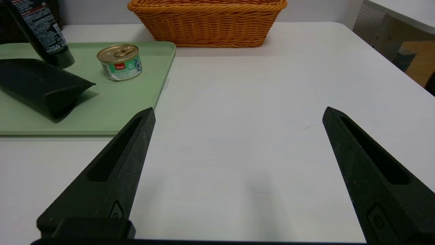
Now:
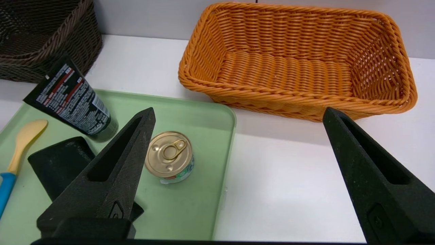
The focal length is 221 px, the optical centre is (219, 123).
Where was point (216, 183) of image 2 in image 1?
[160, 77]
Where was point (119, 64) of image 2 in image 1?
[77, 35]
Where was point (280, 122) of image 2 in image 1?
[210, 50]
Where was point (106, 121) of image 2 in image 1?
[64, 46]
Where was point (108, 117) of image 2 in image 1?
[66, 45]
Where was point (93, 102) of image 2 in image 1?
[53, 26]
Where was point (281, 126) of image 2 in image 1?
[211, 51]
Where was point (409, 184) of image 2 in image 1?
on the gripper
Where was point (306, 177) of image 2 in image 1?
[231, 69]
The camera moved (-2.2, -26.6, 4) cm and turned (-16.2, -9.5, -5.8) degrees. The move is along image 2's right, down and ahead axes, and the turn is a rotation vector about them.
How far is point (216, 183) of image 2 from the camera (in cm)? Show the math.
In image 1: (160, 77)
Lens distortion: small
Without the rotation = (160, 77) rotated by (16.2, 9.5, 5.8) degrees = (202, 4)
Disparity in y = 4 - 183 = -179 px
Pixels from centre = 4 - 123 = -119 px
Depth = (focal length * move down - pixels from centre * move ahead) / disparity = (221 * (-26.6) - (-119) * 4) / (-179) = (-5878.6 - (-476)) / (-179) = -5402.6 / (-179) = 30.2 cm
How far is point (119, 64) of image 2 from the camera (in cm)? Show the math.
In image 1: (77, 35)
Lens distortion: small
Without the rotation = (77, 35) rotated by (16.2, 9.5, 5.8) degrees = (118, -50)
Disparity in y = -50 - 64 = -114 px
Pixels from centre = -50 - 123 = -173 px
Depth = (focal length * move down - pixels from centre * move ahead) / disparity = (221 * (-26.6) - (-173) * 4) / (-114) = (-5878.6 - (-692)) / (-114) = -5186.6 / (-114) = 45.5 cm
